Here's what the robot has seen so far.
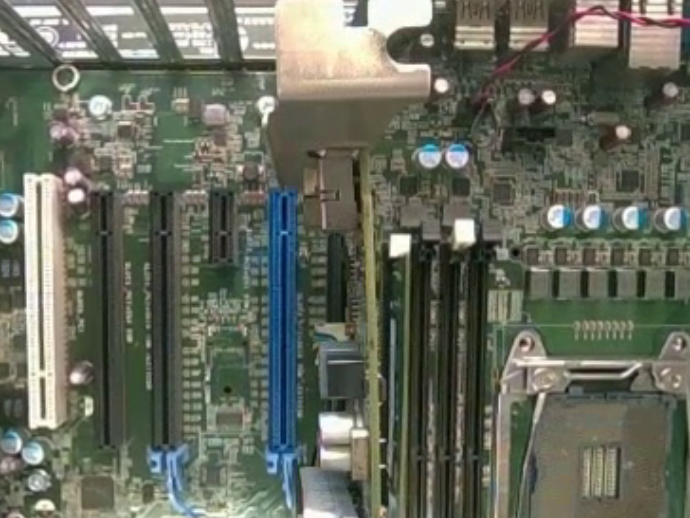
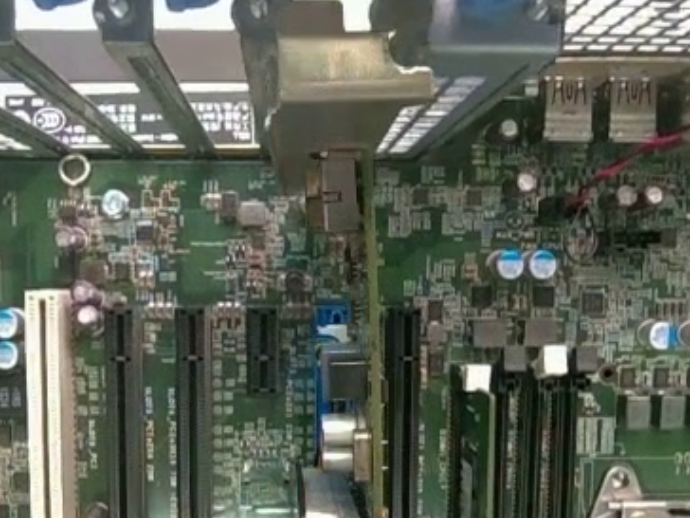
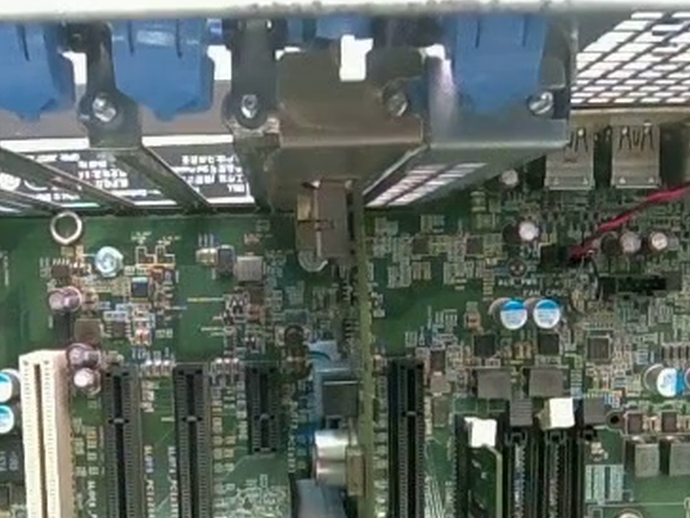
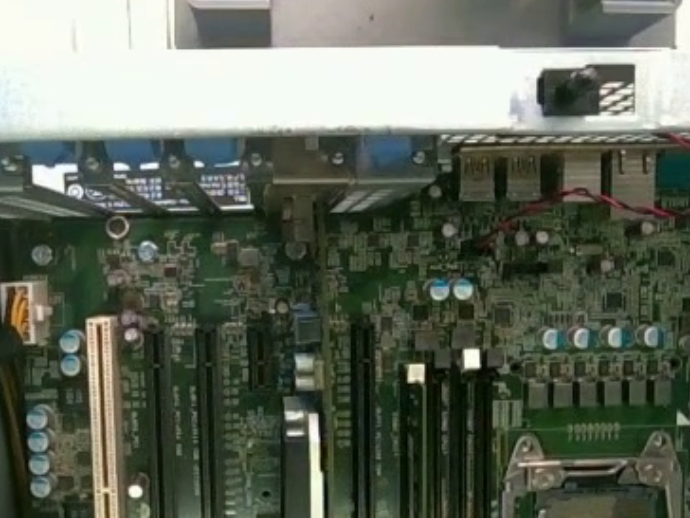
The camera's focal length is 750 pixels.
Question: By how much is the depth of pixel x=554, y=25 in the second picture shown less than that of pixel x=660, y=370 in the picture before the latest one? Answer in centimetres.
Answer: 10.4

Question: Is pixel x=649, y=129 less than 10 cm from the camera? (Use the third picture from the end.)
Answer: nope

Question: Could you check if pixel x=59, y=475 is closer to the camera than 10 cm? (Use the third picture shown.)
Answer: nope

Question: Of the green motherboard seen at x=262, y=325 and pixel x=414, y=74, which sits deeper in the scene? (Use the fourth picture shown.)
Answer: green motherboard seen at x=262, y=325

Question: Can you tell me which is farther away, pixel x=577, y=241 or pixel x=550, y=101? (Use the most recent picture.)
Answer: pixel x=577, y=241

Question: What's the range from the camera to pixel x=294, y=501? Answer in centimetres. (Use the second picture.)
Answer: 21.9

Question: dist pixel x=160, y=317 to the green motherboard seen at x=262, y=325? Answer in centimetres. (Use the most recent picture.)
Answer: 4.1

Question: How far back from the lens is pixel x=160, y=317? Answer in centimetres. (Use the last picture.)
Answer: 29.3

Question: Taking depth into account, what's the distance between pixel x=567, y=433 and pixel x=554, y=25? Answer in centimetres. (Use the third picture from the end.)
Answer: 14.2

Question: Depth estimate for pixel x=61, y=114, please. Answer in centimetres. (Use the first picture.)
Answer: 25.8

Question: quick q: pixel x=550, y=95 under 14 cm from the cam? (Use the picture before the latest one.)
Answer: yep

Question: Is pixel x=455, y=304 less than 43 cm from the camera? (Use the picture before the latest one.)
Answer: yep

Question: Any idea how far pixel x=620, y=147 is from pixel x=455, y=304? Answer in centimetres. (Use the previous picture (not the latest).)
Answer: 6.0

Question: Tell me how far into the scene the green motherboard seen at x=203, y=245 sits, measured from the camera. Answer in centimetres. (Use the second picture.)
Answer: 21.8

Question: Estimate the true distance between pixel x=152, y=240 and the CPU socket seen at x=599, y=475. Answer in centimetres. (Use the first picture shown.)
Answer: 18.1

